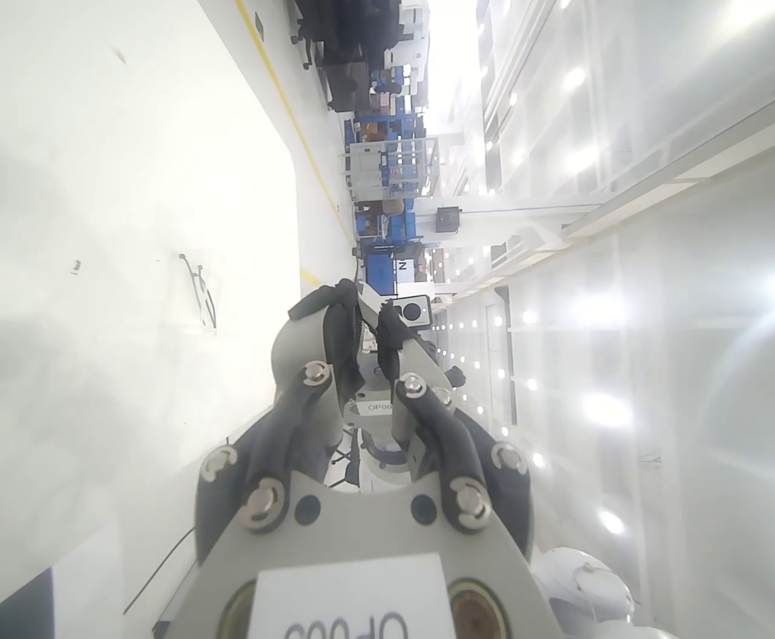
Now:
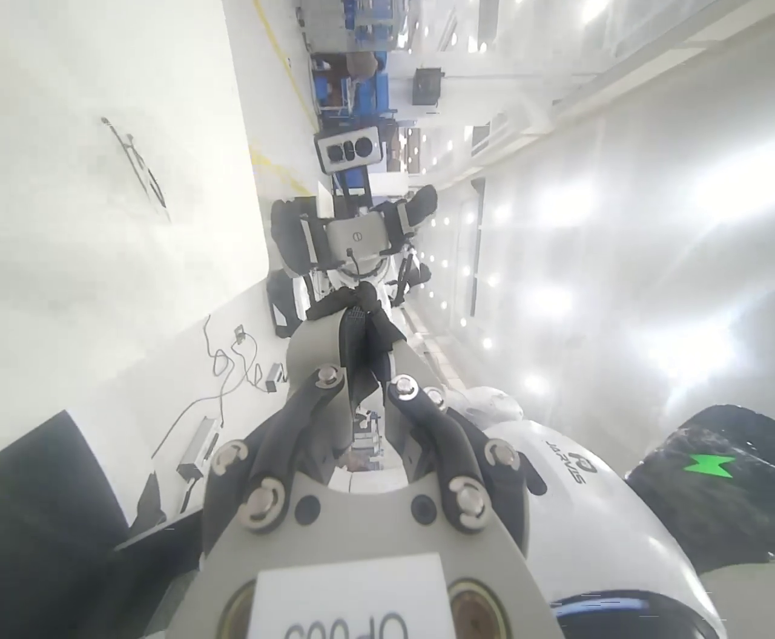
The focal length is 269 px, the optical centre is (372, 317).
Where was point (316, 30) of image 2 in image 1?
[360, 188]
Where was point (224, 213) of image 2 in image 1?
[268, 324]
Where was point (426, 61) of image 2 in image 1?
[445, 202]
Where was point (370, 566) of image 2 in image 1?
on the gripper
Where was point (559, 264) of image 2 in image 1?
[605, 369]
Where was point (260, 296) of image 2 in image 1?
hidden
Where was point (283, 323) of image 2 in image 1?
hidden
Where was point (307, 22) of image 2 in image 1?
[354, 184]
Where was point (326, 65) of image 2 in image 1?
[365, 208]
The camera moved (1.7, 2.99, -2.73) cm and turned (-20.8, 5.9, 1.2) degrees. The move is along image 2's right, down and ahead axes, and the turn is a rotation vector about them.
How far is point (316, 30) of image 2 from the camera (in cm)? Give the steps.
In image 1: (360, 188)
Lens distortion: small
Corrected for the turn = (360, 188) rotated by (20.8, -5.9, -1.2) degrees = (319, 32)
Disparity in x = 319 - 316 = 3 px, too small to triangulate
Estimated depth ≈ 409.0 cm
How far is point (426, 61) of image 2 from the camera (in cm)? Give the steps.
In image 1: (445, 202)
Lens distortion: small
Corrected for the turn = (445, 202) rotated by (20.8, -5.9, -1.2) degrees = (427, 62)
Disparity in x = 427 - 426 = 1 px, too small to triangulate
Estimated depth ≈ 450.6 cm
